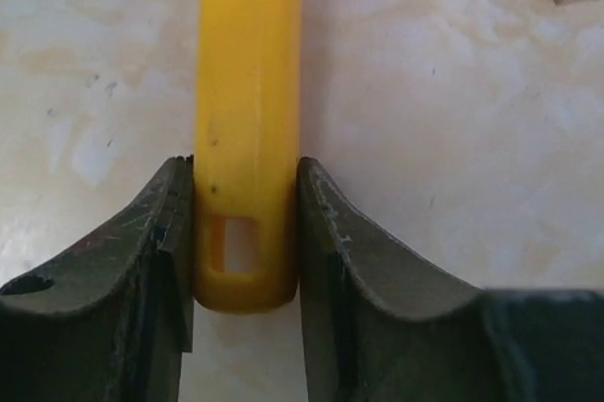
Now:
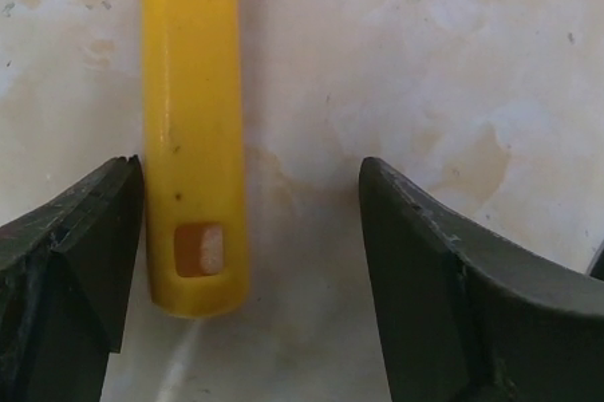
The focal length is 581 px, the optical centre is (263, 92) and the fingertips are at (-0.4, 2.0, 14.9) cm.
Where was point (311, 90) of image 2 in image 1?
[414, 192]
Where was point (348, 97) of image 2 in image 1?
[455, 202]
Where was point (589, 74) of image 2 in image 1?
out of view
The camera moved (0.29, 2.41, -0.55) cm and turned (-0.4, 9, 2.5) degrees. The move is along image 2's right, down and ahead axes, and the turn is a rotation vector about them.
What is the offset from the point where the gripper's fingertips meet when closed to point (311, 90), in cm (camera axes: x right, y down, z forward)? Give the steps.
Same point in image 1: (414, 192)
Lens distortion: small
Corrected for the turn = (414, 192) rotated by (0.4, -9, -2.5) degrees = (324, 181)
Shift in y = 181 - 90 = 91 px
Pixels from centre = 181 - 92 = 89 px
Depth = (focal length × move down - pixels from centre × move ahead) / shift = (581 × 2.41 - 89 × (-0.55)) / 91 = (1400.21 - (-48.95)) / 91 = 1449.16 / 91 = 15.9 cm
Right of the camera = (x - centre x) × depth / focal length = (311 - 263) × 15.9 / 581 = 1.3 cm
Down from the camera = (y - centre y) × depth / focal length = (90 - 92) × 15.9 / 581 = -0.1 cm
Offset = (right, down, depth) - fingertips = (1.3, -0.1, 15.9) - (-0.4, 2.0, 14.9) = (1.7, -2.1, 1.0) cm
Would closing now pinch that exact spot? no
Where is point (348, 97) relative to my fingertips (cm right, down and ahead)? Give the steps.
Same point in image 1: (455, 202)
Lens distortion: small
Corrected for the turn = (455, 202) rotated by (0.4, -9, -2.5) degrees = (362, 187)
Shift in y = 187 - 97 = 90 px
Pixels from centre = 187 - 92 = 95 px
Depth = (focal length × move down - pixels from centre × move ahead) / shift = (581 × 2.41 - 95 × (-0.55)) / 90 = (1400.21 - (-52.25)) / 90 = 1452.46 / 90 = 16.1 cm
Right of the camera = (x - centre x) × depth / focal length = (348 - 263) × 16.1 / 581 = 2.4 cm
Down from the camera = (y - centre y) × depth / focal length = (97 - 92) × 16.1 / 581 = 0.1 cm
Offset = (right, down, depth) - fingertips = (2.4, 0.1, 16.1) - (-0.4, 2.0, 14.9) = (2.8, -1.9, 1.2) cm
Would closing now pinch that exact spot? no
